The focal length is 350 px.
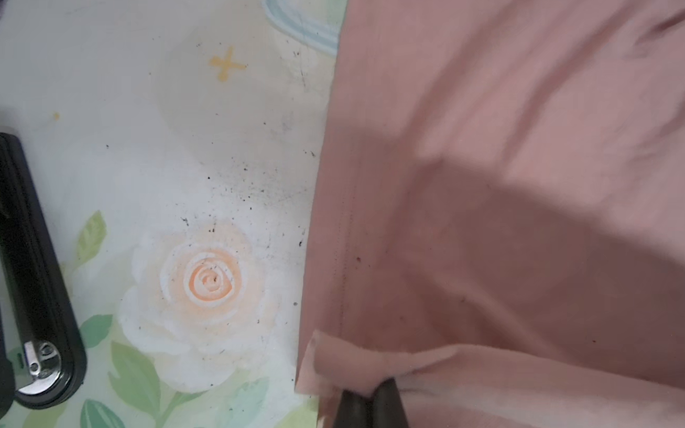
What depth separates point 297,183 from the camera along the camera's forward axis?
0.235 metres

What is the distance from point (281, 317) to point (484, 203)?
14.9cm

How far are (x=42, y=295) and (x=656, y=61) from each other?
0.428 metres

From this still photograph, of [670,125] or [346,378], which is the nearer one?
[346,378]

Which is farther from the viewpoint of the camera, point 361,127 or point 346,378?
point 361,127

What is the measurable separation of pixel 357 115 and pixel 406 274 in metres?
0.104

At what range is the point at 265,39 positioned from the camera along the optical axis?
0.242 metres

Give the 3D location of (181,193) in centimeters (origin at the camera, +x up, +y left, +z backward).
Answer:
(1.3, 10.3, -23.7)

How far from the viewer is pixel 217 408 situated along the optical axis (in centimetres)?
22.9

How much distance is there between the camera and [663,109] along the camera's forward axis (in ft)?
0.748

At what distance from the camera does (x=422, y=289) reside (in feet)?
0.744

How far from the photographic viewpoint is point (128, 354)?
0.763 feet

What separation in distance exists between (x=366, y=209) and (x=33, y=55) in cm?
24.0

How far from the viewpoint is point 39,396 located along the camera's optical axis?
22.5 centimetres

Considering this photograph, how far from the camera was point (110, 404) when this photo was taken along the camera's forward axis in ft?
0.759

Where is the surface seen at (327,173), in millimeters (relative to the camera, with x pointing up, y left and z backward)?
(26, 9, -235)

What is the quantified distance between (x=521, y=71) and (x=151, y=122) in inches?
9.97

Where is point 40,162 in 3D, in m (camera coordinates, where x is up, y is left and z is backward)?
(0.032, 0.193, -0.242)

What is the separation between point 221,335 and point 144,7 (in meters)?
0.211

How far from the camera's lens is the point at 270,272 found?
0.232 meters
